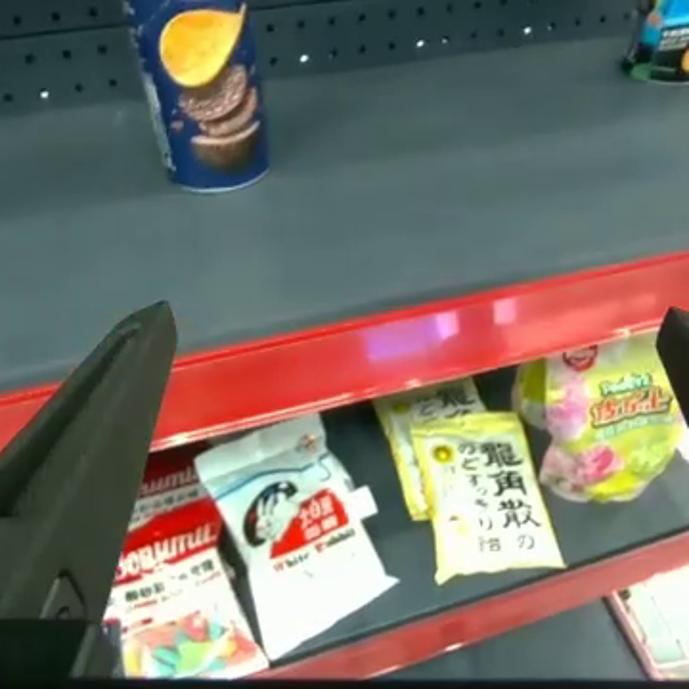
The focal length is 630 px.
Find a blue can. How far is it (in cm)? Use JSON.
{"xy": [190, 31], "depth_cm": 32.1}
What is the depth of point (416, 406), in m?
0.77
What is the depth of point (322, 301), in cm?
30.1
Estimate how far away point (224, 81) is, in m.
0.34
